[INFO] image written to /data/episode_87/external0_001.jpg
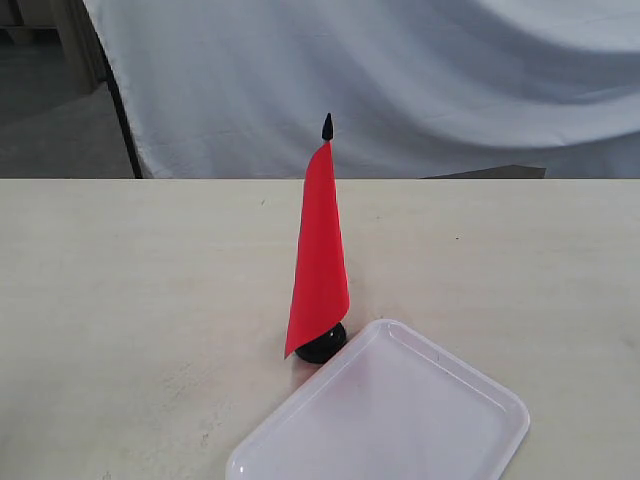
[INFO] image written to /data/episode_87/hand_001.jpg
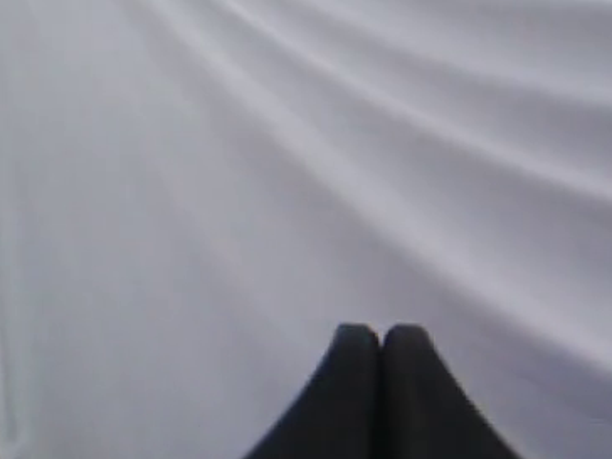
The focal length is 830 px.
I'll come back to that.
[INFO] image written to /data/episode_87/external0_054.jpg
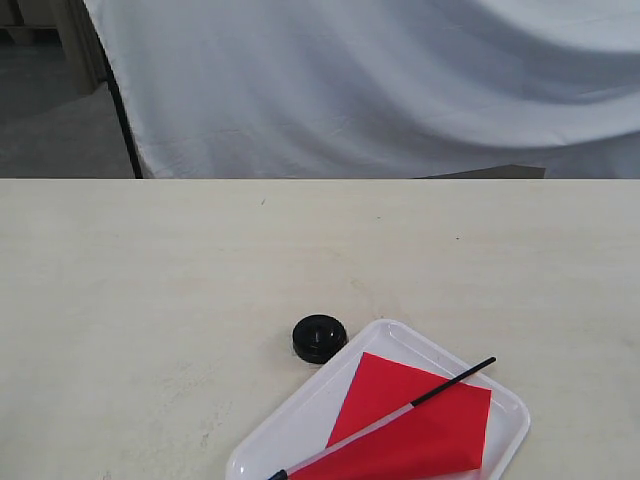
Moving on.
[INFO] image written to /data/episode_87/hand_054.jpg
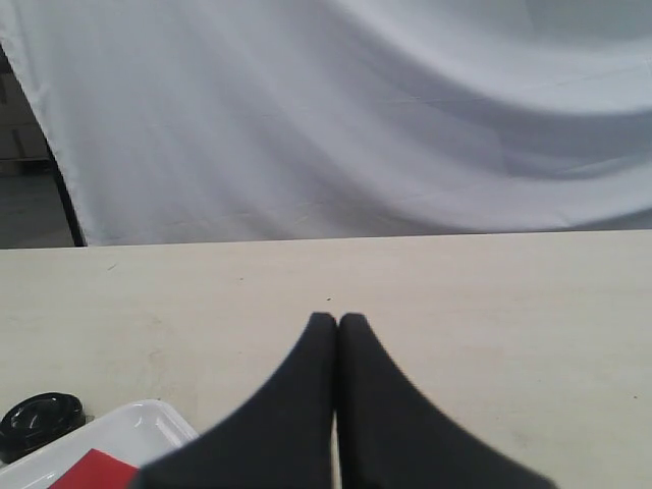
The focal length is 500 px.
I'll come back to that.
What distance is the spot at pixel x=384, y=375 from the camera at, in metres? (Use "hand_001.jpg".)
0.101 metres

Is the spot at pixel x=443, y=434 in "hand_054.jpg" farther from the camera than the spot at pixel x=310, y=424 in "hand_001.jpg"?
no

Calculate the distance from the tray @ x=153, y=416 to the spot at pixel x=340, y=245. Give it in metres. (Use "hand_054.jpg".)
0.354 metres

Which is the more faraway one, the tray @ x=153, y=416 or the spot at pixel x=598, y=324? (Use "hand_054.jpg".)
the spot at pixel x=598, y=324

